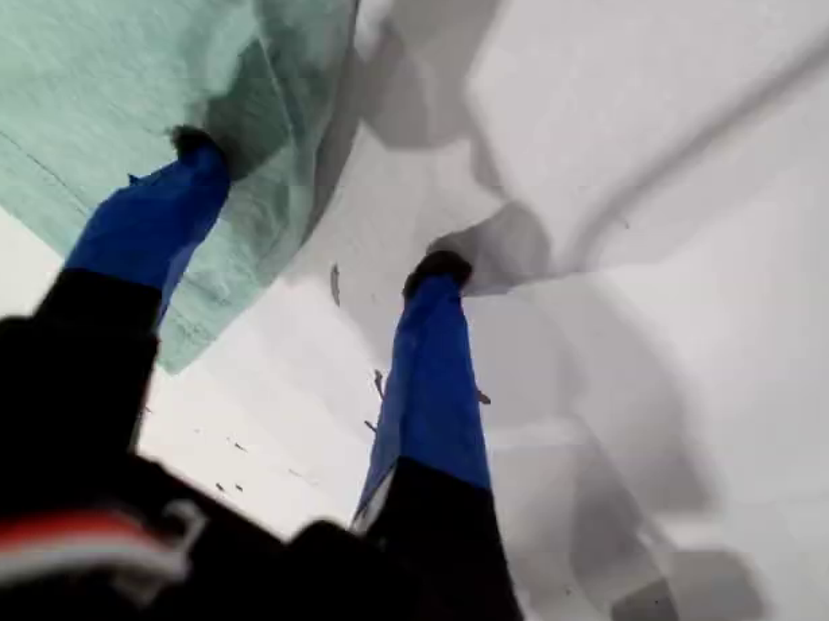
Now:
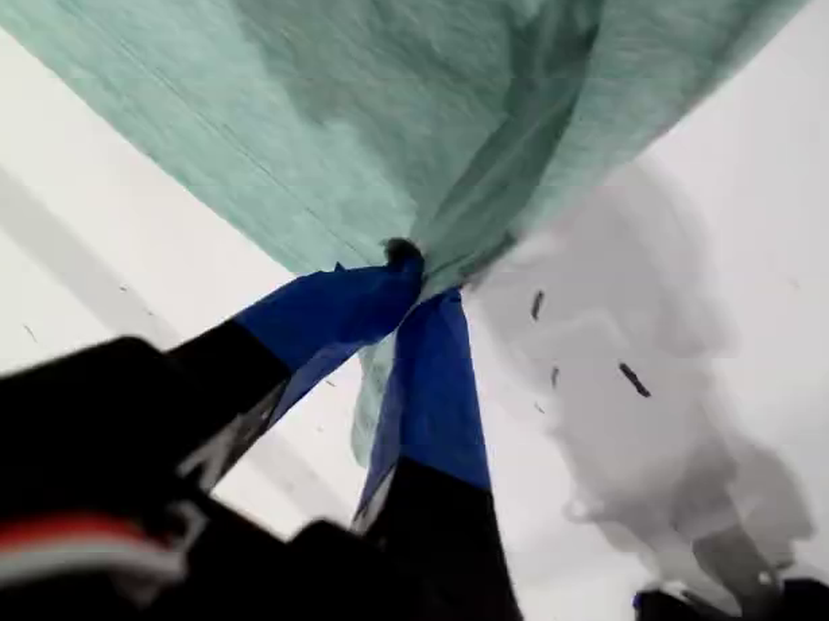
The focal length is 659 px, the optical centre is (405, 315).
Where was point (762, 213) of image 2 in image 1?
[509, 124]
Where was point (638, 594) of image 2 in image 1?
out of view
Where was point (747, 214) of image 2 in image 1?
[494, 128]
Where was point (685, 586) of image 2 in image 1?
out of view
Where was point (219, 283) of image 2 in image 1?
[1, 281]
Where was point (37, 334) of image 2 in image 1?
out of view
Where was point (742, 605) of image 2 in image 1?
out of view
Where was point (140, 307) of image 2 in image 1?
out of view
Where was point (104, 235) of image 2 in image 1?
out of view
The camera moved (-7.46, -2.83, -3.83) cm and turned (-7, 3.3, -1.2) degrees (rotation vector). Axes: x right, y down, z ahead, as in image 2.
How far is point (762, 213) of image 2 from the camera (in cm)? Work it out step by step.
In image 1: (509, 124)
Lens distortion: small
Without the rotation = (509, 124) rotated by (7, -3.3, 1.2) degrees = (479, 37)
Disparity in x = 479 - 762 = -283 px
Pixels from centre = 479 - 405 = 74 px
Depth = (focal length * move right - pixels from centre * move ahead) / disparity = (659 * (-7.46) - 74 * (-3.83)) / (-283) = (-4916.14 - (-283.42)) / (-283) = -4632.72 / (-283) = 16.4 cm
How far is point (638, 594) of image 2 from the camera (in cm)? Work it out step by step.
In image 1: out of view, so can't triangulate
Depth by eye ≈ 29.2 cm
